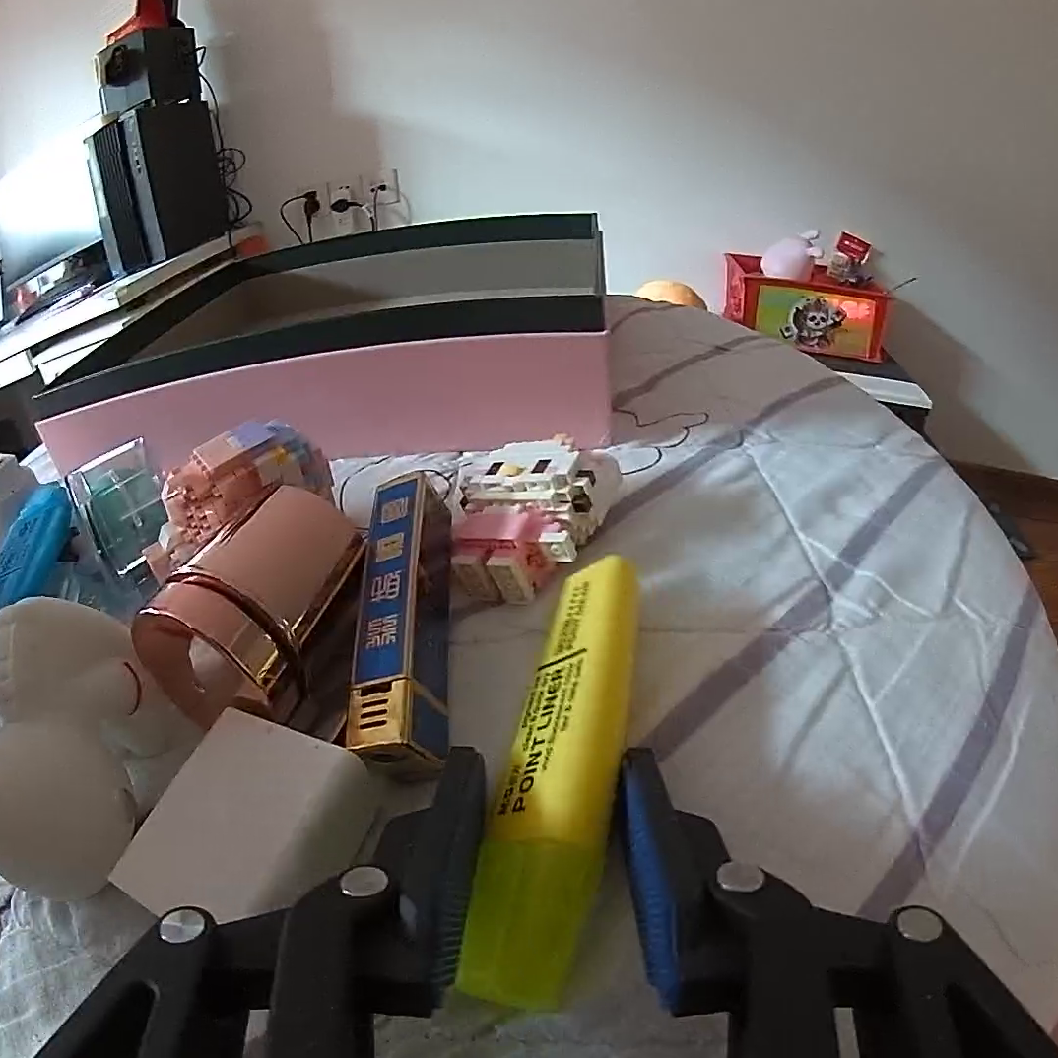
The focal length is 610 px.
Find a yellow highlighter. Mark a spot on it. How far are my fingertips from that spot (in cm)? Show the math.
Where the fingertips would meet: at (550, 786), depth ≈ 12.9 cm
Yellow highlighter: at (544, 852), depth ≈ 9.5 cm
Ahead = object depth − fingertip depth = 9.5 − 12.9 = -3.4 cm
Right of the fingertips ≈ -0.1 cm
Down from the fingertips ≈ 0.2 cm
Straight-line distance = √(ahead² + right² + down²) = √((-3.4)² + (-0.1)² + 0.2²) = 3.4 cm
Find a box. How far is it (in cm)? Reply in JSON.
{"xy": [396, 732], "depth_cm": 11.5}
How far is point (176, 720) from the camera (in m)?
0.126
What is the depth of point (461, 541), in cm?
15.9
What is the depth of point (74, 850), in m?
0.089
